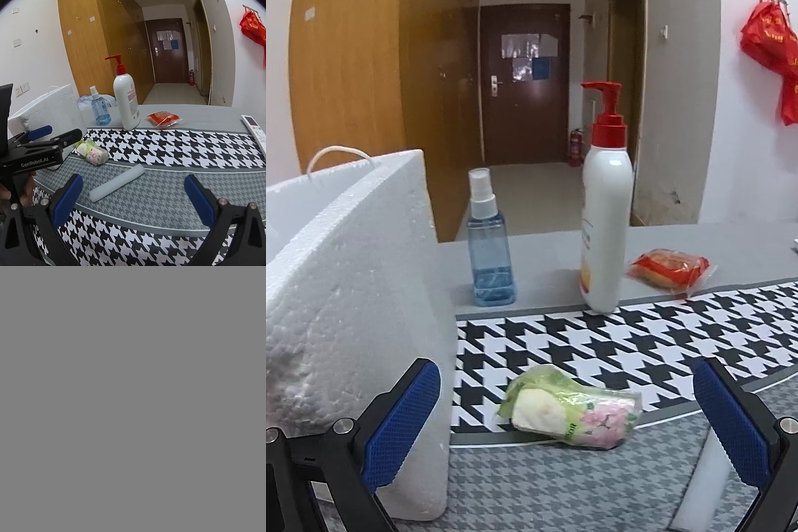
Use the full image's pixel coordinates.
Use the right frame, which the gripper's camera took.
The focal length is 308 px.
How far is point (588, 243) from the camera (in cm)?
25.6
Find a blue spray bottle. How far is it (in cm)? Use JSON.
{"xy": [489, 242], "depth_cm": 26.3}
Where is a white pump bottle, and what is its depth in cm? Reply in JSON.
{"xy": [606, 218], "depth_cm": 23.5}
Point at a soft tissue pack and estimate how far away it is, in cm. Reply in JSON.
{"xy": [571, 410], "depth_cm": 17.1}
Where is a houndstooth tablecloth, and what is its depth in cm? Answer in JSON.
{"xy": [713, 322], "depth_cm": 27.2}
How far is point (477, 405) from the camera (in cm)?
20.0
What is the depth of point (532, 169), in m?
3.376
